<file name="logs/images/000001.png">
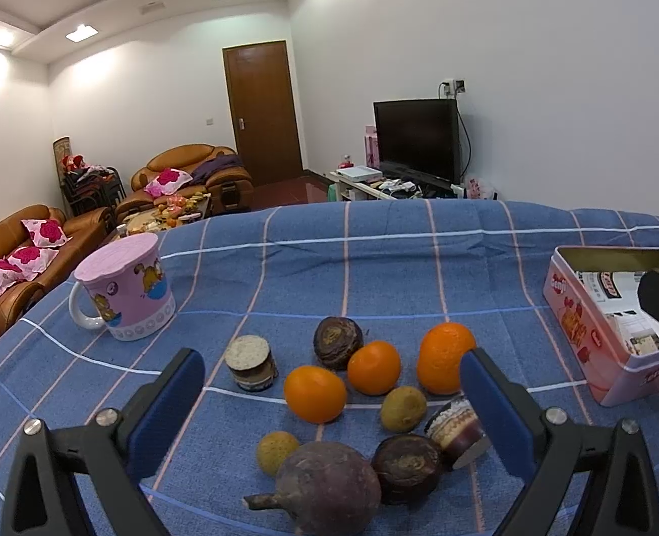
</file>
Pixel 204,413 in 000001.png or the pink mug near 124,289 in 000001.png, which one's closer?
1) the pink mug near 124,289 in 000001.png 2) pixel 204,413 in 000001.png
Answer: 2
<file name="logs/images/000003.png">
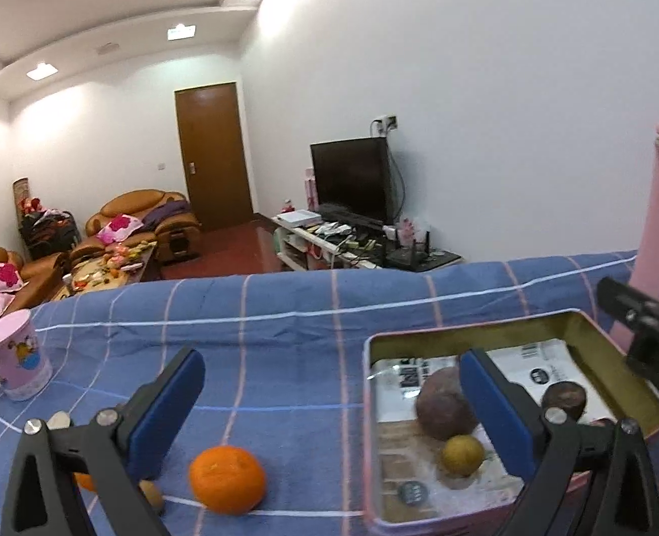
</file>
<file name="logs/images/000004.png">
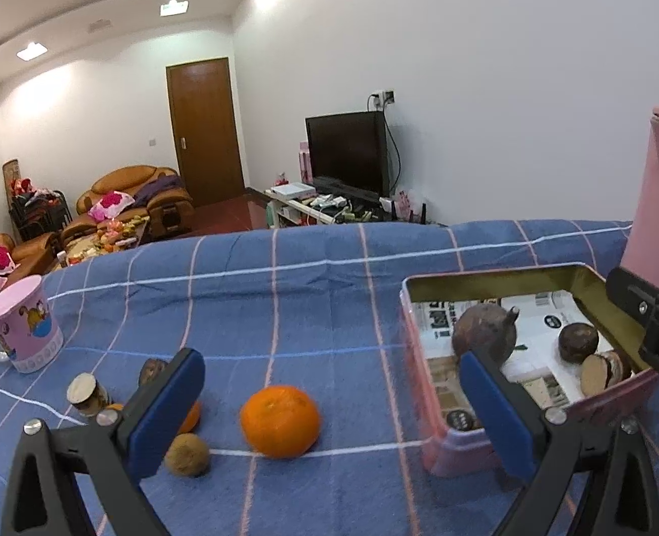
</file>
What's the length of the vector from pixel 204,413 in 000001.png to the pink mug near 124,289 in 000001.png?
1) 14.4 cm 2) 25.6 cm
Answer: 1
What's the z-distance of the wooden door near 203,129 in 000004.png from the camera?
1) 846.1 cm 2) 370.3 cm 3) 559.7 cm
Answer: 2
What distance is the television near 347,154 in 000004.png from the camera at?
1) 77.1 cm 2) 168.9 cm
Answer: 2
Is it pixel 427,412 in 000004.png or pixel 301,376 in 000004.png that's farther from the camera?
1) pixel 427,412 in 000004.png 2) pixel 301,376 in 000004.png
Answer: 2
